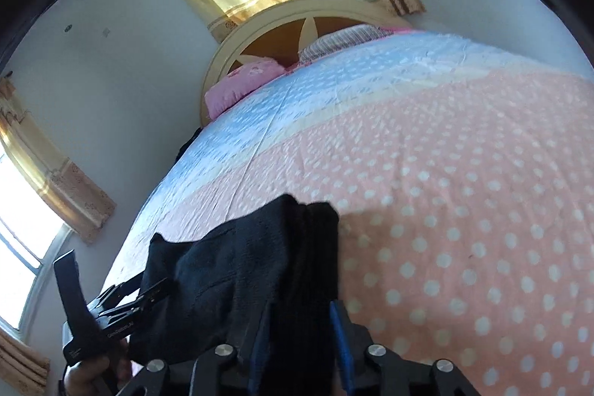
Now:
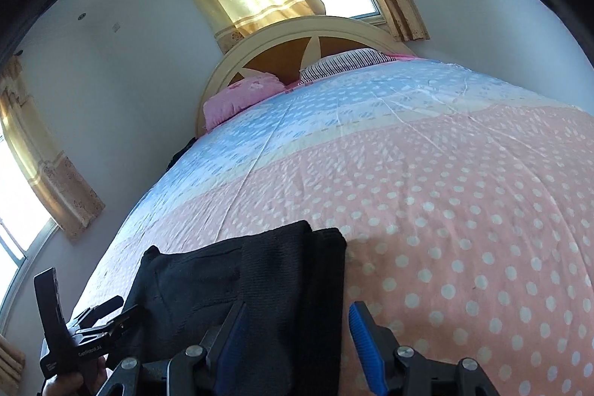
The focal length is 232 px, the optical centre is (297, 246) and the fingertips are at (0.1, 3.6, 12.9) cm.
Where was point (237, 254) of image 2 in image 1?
[232, 234]
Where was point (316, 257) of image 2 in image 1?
[303, 230]
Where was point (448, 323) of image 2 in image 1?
[444, 292]
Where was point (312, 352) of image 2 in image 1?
[309, 323]
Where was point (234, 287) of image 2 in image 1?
[232, 265]
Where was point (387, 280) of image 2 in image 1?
[382, 251]
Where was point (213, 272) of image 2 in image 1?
[214, 253]
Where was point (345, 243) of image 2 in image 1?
[337, 216]
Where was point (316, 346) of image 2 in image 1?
[313, 317]
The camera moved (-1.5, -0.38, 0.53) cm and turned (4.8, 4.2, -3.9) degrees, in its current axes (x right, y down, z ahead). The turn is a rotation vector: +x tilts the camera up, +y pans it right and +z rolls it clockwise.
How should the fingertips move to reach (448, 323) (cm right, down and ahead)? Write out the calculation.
In image 1: (444, 292)
Lens distortion: too large to triangulate
Depth ≈ 11.1 cm
Right of the camera ≈ 9.0 cm
Down from the camera ≈ 4.6 cm
Offset = (right, down, depth) - fingertips = (9.0, 4.6, 11.1) - (0.1, 3.6, 12.9) = (8.9, 1.0, -1.8) cm
Would the fingertips close on that exact spot? no
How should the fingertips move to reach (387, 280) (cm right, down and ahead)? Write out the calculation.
In image 1: (382, 251)
Lens distortion: small
With the camera's turn undone = (382, 251) rotated by (-4.8, -4.2, 3.9) degrees = (362, 275)
Disparity in x = 362 - 387 = -25 px
Pixels from centre = 362 - 297 = 65 px
Depth = (focal length · move right - pixels from centre · move ahead) / disparity = (232 · (-1.5) - 65 · 0.53) / (-25) = (-348 - 34.45) / (-25) = -382.45 / (-25) = 15.3 cm
Right of the camera ≈ 6.3 cm
Down from the camera ≈ 2.4 cm
Offset = (right, down, depth) - fingertips = (6.3, 2.4, 15.3) - (0.1, 3.6, 12.9) = (6.2, -1.2, 2.4) cm
Would the fingertips close on that exact spot? no
